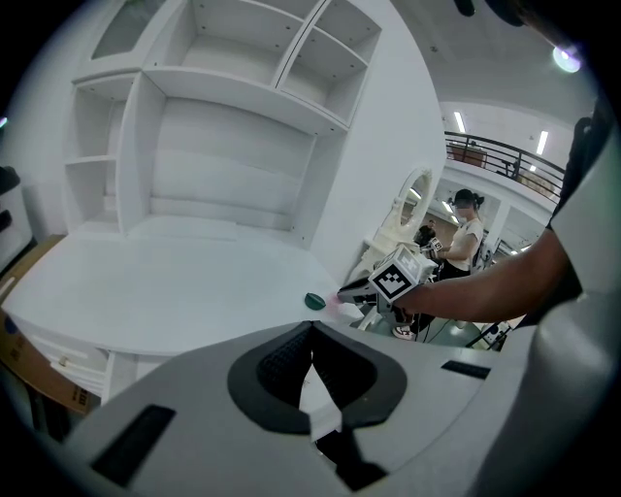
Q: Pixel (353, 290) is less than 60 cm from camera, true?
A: Yes.
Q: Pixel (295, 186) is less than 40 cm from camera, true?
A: No.
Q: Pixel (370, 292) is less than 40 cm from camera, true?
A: Yes.
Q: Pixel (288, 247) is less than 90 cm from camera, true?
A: Yes.
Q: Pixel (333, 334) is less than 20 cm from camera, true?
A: Yes.
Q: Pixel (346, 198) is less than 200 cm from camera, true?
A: Yes.
